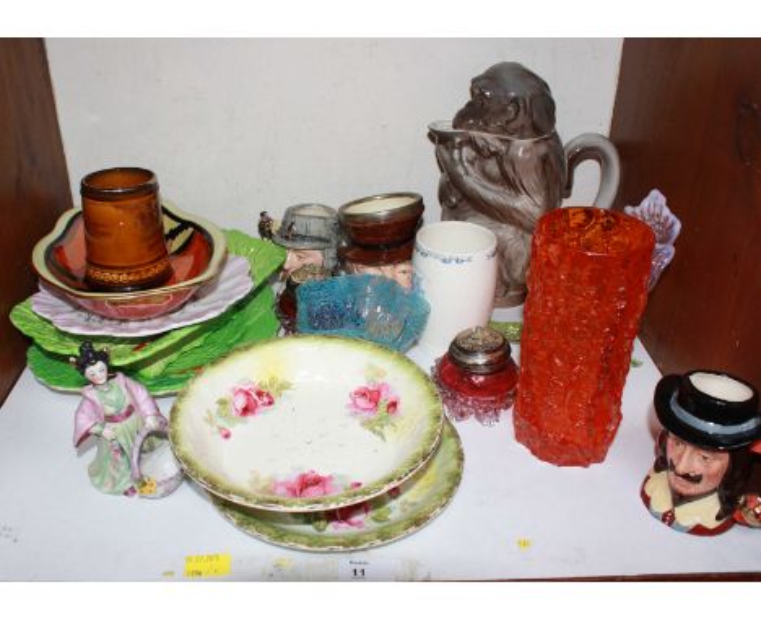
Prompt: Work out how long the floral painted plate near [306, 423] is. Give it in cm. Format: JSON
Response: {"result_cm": 20.1}

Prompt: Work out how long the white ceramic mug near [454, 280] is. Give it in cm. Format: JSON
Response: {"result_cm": 10.9}

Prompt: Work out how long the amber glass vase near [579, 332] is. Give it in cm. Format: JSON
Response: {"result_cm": 18.2}

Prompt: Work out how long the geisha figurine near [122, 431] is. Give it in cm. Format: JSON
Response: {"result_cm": 12.2}

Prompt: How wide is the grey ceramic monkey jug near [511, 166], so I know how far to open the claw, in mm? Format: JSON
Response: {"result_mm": 150}

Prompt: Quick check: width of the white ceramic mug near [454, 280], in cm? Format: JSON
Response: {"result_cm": 6.7}

